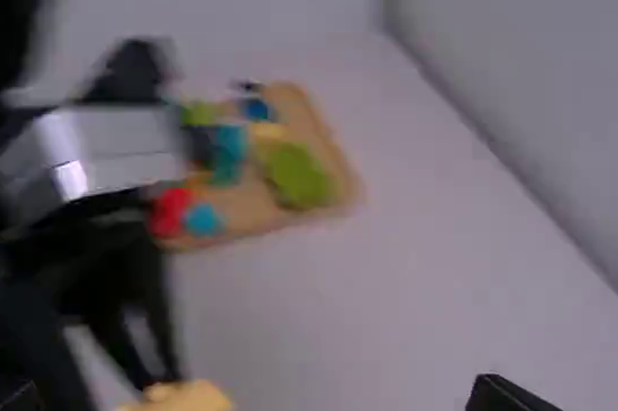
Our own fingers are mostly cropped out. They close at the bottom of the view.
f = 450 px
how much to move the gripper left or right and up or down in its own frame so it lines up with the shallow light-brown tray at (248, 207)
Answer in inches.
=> left 0.4; down 4.9
